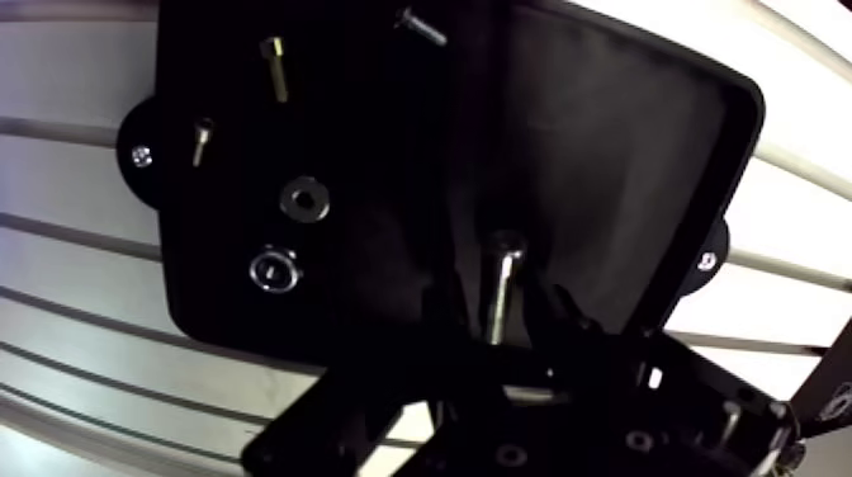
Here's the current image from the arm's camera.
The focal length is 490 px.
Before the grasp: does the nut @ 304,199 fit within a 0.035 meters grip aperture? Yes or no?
Yes
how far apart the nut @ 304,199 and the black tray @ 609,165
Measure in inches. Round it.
approx 4 inches
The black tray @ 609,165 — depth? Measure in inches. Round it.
Maybe 6 inches.
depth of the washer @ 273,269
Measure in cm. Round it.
Roughly 17 centimeters from the viewpoint.
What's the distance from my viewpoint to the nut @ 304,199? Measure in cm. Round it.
I'd estimate 16 centimeters.
